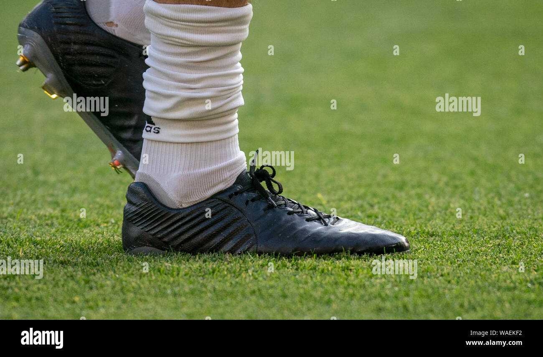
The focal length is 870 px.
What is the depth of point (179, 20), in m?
0.81
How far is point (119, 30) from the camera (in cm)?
90.9
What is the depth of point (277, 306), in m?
0.73
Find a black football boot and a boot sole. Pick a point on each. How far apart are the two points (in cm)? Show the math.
Black football boot: at (246, 223), depth ≈ 85.8 cm
Boot sole: at (64, 90), depth ≈ 92.8 cm
Difference in the image plane ≈ 24.1 cm
Depth difference = 92.8 - 85.8 = 7.0 cm
Total distance = sqrt(difference in the image plane^2 + depth difference^2) = sqrt(24.1^2 + 7.0^2) = 25.1 cm
